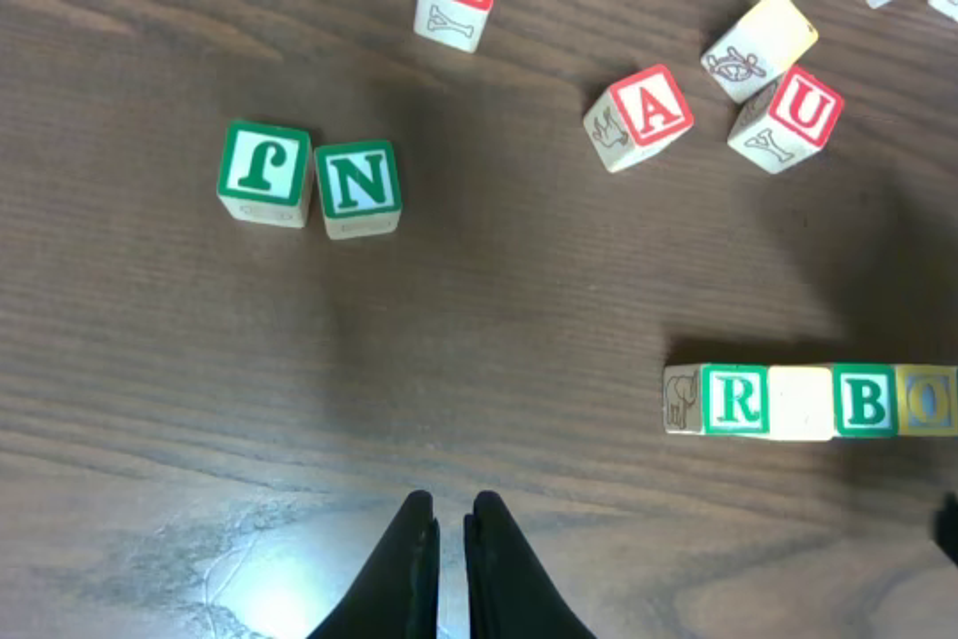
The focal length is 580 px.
Query: Hey, how wide's the cube at pixel (x=362, y=205), in inches? Answer in a sentence.
Result: That'd be about 1.1 in.
Query: what's the real distance the yellow block at pixel (x=926, y=382) to the cube at pixel (x=362, y=205)
Measure in inches. Tell me briefly.
Result: 9.7 in or so.
Query: Camera distance of the cube at pixel (x=362, y=205), in inches? Tell me briefly.
Result: 8.5 in.
Query: Distance of the yellow block at pixel (x=926, y=382) from the lens, in inches? Tell me briefly.
Result: Somewhere near 9.5 in.
